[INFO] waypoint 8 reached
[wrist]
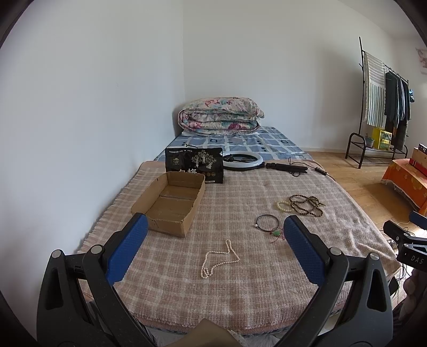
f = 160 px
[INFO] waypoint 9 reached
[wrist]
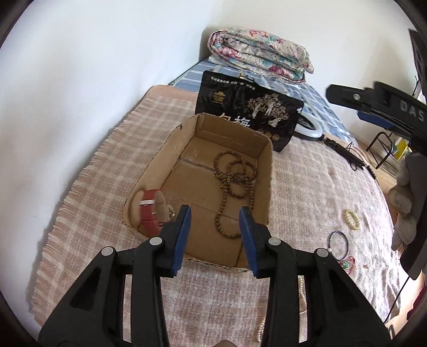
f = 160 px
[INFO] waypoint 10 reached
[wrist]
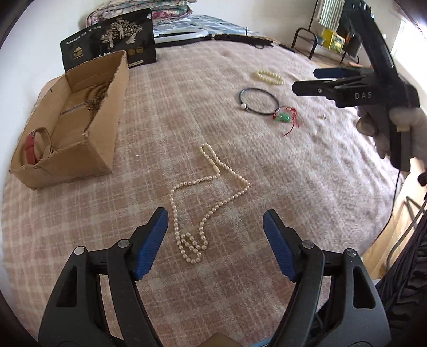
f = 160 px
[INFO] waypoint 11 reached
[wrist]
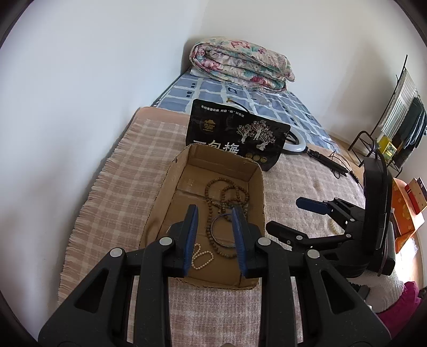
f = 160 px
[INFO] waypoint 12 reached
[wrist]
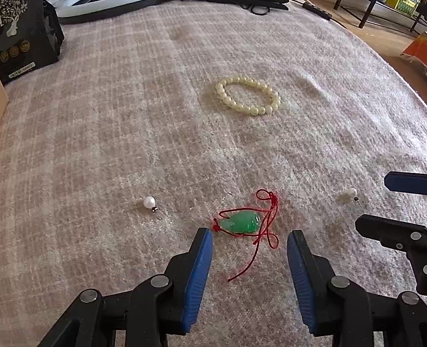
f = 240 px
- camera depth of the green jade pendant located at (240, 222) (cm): 17
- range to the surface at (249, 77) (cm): 25
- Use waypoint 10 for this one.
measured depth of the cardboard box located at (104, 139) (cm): 15
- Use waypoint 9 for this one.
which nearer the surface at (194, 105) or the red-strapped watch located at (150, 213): red-strapped watch located at (150, 213)
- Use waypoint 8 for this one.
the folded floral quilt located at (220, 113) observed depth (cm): 136
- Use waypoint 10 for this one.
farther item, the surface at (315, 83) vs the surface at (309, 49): surface at (309, 49)
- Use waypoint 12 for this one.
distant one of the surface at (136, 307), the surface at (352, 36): surface at (352, 36)
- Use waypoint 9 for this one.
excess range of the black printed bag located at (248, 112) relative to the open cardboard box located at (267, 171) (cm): 8
